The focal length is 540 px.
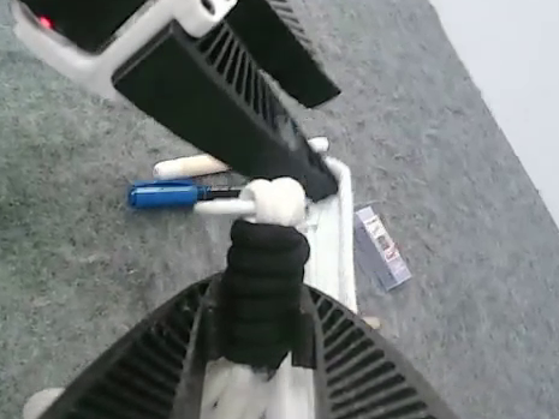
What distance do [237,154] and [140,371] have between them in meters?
0.06

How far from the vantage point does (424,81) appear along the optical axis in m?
0.52

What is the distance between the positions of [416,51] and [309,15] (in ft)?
0.41

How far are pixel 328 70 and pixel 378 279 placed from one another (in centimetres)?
18.8

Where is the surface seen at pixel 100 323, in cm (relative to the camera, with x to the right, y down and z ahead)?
(-9.0, 5.7, 27.9)

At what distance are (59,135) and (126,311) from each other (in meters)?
0.11

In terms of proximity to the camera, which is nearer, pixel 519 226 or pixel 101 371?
pixel 101 371

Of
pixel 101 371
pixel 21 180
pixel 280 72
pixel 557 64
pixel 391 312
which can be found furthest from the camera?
pixel 557 64

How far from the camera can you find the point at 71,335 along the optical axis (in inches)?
10.65

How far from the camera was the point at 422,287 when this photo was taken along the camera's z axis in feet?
1.30

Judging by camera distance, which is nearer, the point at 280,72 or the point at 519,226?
the point at 280,72

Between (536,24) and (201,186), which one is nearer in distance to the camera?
(201,186)

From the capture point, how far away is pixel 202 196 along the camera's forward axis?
1.091ft

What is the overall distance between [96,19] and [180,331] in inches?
2.65

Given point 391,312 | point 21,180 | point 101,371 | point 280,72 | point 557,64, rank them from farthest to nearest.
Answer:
point 557,64, point 391,312, point 21,180, point 280,72, point 101,371

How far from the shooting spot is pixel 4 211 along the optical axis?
0.922 ft

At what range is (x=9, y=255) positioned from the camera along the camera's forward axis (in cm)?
27.3

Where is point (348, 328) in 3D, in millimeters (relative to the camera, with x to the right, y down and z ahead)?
(14, 25, 112)

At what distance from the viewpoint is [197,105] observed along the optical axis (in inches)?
4.65

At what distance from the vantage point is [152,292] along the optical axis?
299 millimetres

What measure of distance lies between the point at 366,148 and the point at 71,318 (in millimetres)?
258

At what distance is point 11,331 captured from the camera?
0.851 feet

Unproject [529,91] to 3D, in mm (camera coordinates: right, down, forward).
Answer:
(245, -115, 521)
